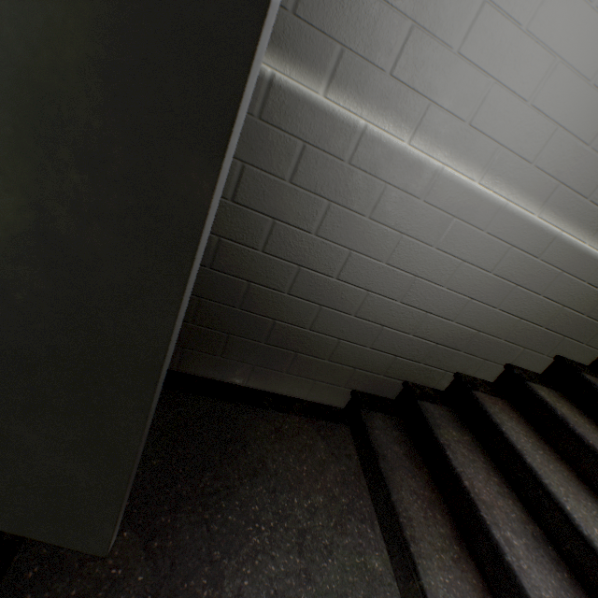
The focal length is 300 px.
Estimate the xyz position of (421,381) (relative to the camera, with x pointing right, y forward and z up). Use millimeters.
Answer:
(811, 1975, -546)

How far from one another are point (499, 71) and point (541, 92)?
0.22 metres

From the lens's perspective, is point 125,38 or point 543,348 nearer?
point 125,38

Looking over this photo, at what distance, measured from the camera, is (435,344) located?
1827 mm

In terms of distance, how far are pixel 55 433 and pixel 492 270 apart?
1.92 meters

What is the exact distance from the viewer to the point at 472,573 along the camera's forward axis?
1.21 m

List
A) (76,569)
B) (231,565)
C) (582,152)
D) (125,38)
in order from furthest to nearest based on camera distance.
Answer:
(582,152)
(231,565)
(76,569)
(125,38)

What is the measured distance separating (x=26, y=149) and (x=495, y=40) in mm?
1518

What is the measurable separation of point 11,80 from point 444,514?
1.96 meters

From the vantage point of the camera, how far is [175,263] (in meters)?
0.51

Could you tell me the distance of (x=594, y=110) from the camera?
50.3 inches

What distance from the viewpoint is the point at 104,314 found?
1.83 feet

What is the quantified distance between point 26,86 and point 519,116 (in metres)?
1.62

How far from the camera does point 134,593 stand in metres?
0.91

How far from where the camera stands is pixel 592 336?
1.96m

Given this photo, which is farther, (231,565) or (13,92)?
(231,565)

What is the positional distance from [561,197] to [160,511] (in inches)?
87.6

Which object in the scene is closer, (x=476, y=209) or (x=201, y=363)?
(x=476, y=209)

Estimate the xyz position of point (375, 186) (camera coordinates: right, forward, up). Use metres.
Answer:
(0.34, 1.33, 0.50)

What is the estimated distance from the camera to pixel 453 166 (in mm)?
1324

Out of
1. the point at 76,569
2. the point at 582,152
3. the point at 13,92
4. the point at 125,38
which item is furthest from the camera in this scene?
the point at 582,152

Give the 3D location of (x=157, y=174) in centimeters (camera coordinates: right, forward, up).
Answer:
(-21, 45, 19)

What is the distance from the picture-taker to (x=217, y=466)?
133cm
